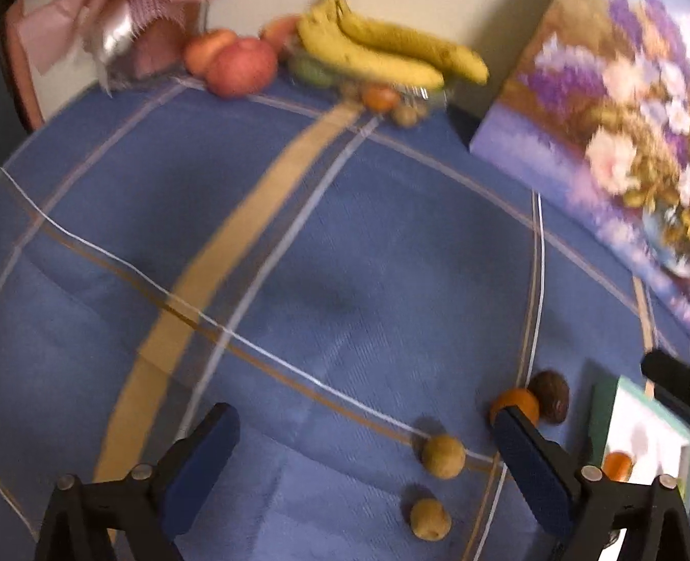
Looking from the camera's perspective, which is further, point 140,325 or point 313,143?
point 313,143

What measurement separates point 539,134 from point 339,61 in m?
0.220

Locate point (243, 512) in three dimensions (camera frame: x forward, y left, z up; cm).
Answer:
(12.4, 5.6, -11.9)

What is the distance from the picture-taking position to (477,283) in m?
0.219

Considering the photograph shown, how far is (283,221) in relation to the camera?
211mm

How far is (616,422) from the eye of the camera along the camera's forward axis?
7.30 inches

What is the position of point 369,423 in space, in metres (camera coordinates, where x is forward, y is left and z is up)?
(0.161, -0.013, -0.079)

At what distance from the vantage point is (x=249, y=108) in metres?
0.270

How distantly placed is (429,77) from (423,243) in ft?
0.616

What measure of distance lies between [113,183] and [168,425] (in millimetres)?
200

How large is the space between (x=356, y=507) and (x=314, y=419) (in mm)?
56

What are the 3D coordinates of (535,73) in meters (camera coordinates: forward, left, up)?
(0.222, -0.185, 0.218)

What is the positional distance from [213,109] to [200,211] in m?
0.142

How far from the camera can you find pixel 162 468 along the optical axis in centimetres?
6.1

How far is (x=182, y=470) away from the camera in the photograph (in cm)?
6.2

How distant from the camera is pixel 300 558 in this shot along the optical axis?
0.383ft

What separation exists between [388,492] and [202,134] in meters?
0.310

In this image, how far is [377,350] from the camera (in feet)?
0.596

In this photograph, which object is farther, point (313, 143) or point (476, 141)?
point (476, 141)

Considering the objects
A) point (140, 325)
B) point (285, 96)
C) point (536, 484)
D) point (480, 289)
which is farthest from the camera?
point (285, 96)

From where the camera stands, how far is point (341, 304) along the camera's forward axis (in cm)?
19.0

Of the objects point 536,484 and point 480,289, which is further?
point 480,289

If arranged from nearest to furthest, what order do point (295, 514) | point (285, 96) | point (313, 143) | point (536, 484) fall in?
point (536, 484), point (295, 514), point (313, 143), point (285, 96)
